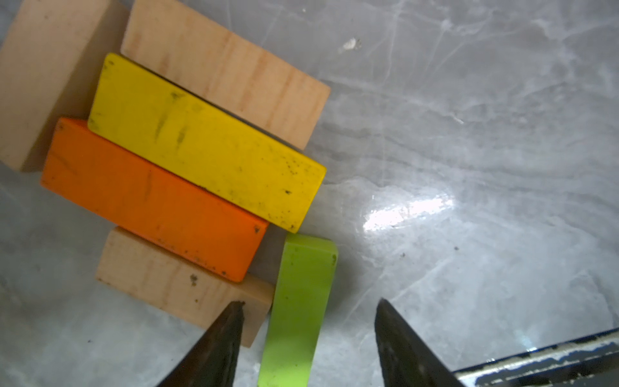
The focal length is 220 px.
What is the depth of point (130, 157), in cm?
8.6
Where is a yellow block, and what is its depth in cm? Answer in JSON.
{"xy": [153, 118], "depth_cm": 8.3}
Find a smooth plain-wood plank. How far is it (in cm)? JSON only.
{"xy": [175, 42], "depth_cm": 7.9}
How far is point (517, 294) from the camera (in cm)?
11.4
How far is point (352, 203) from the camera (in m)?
0.105
